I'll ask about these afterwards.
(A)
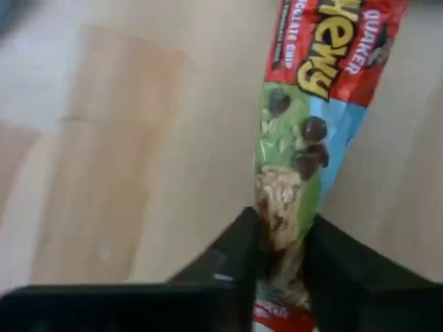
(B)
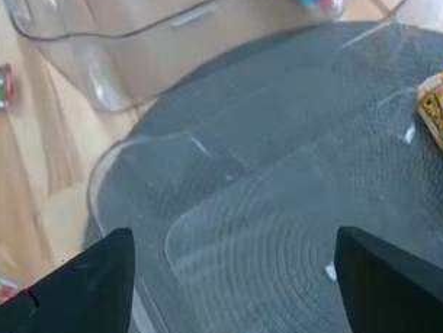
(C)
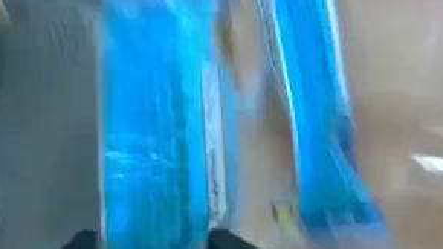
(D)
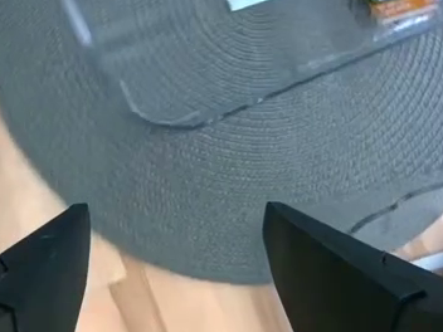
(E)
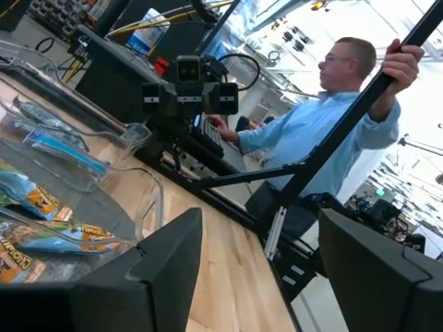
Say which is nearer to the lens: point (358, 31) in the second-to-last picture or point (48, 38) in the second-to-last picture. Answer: point (48, 38) in the second-to-last picture
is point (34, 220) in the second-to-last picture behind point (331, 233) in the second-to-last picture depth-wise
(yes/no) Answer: yes
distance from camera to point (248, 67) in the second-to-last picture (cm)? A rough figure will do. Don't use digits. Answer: twenty-seven centimetres
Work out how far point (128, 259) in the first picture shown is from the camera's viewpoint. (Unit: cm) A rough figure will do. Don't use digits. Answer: fourteen centimetres
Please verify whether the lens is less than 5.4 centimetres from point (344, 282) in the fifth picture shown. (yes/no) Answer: no
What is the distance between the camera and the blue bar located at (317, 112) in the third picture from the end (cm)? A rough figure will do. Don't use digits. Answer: twenty centimetres
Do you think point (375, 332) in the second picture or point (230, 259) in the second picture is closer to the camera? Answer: point (375, 332) in the second picture
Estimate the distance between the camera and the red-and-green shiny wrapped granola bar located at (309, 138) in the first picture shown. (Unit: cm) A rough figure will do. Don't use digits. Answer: eight centimetres
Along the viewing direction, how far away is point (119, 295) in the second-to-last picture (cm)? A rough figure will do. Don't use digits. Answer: twenty-five centimetres
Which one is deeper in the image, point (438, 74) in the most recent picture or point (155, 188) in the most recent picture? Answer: point (438, 74) in the most recent picture
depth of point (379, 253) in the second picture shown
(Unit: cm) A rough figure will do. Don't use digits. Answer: nine centimetres
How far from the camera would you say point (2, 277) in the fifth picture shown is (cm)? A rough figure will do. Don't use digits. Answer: twenty-two centimetres
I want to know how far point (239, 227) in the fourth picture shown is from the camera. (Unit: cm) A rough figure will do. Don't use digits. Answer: twenty-seven centimetres
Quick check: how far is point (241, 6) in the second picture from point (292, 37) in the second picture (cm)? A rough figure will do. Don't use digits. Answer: five centimetres
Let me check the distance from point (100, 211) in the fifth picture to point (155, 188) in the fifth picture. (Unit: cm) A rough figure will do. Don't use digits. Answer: twelve centimetres
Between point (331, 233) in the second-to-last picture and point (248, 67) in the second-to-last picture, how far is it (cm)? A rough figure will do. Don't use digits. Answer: twenty centimetres
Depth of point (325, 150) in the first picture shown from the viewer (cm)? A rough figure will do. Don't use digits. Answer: eight centimetres
